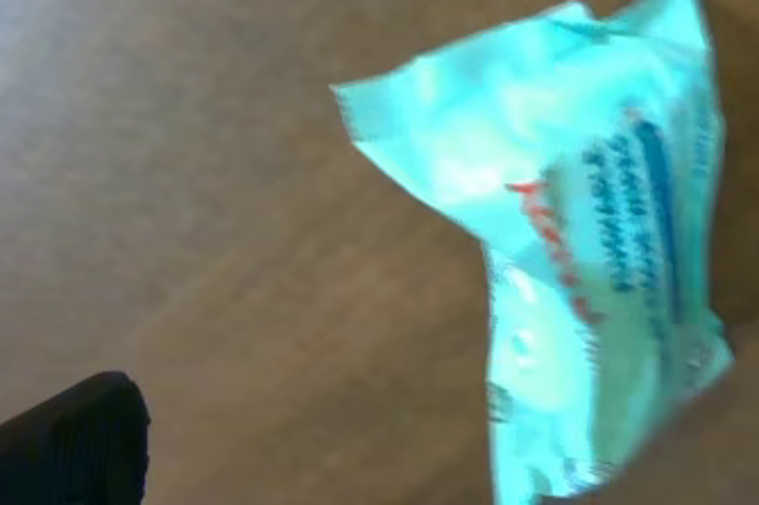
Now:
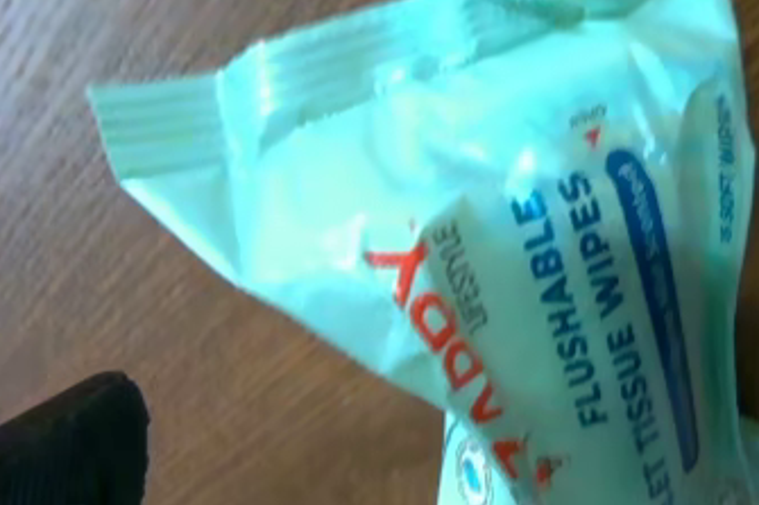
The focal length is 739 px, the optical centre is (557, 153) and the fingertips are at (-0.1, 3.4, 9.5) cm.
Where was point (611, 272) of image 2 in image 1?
[636, 195]
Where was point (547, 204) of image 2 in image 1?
[601, 153]
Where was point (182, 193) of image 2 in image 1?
[392, 150]
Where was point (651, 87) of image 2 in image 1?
[659, 81]
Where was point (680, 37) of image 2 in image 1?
[675, 49]
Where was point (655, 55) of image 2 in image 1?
[661, 61]
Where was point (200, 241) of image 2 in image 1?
[406, 179]
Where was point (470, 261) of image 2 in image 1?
[560, 188]
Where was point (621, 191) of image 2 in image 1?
[644, 146]
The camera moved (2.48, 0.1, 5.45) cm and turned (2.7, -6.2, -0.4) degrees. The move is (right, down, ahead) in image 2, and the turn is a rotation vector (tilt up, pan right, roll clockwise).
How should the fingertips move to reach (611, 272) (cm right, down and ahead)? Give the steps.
In image 1: (636, 195)
Lens distortion: small
With the camera's turn undone = (636, 195) rotated by (-2.7, 6.2, 0.4) degrees = (718, 232)
Shift in x = 718 − 611 = 107 px
Pixels from centre = 718 − 557 = 161 px
Depth = (focal length × move right − pixels from centre × move ahead) / shift = (739 × 2.48 − 161 × 5.45) / 107 = (1832.72 − 877.45) / 107 = 955.27 / 107 = 8.9 cm
Right of the camera = (x − centre x) × depth / focal length = (611 − 557) × 8.9 / 739 = 0.7 cm
Down from the camera = (y − centre y) × depth / focal length = (272 − 153) × 8.9 / 739 = 1.4 cm
Offset = (right, down, depth) − fingertips = (0.7, 1.4, 8.9) − (-0.1, 3.4, 9.5) = (0.8, -2.0, -0.6) cm
Is that point where the fingertips would close? no
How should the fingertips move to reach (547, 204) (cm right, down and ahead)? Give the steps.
In image 1: (601, 153)
Lens distortion: small
With the camera's turn undone = (601, 153) rotated by (-2.7, 6.2, 0.4) degrees = (682, 189)
Shift in x = 682 − 547 = 135 px
Pixels from centre = 682 − 557 = 125 px
Depth = (focal length × move right − pixels from centre × move ahead) / shift = (739 × 2.48 − 125 × 5.45) / 135 = (1832.72 − 681.25) / 135 = 1151.47 / 135 = 8.5 cm
Right of the camera = (x − centre x) × depth / focal length = (547 − 557) × 8.5 / 739 = -0.1 cm
Down from the camera = (y − centre y) × depth / focal length = (204 − 153) × 8.5 / 739 = 0.6 cm
Offset = (right, down, depth) − fingertips = (-0.1, 0.6, 8.5) − (-0.1, 3.4, 9.5) = (0.0, -2.8, -1.0) cm
Is that point where the fingertips would close? no
